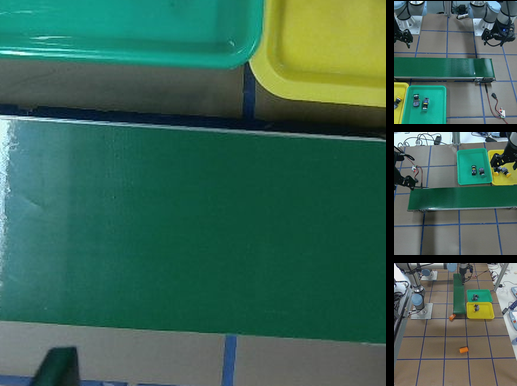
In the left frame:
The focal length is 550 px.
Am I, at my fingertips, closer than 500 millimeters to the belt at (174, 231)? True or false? True
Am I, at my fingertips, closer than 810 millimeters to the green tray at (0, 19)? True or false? True
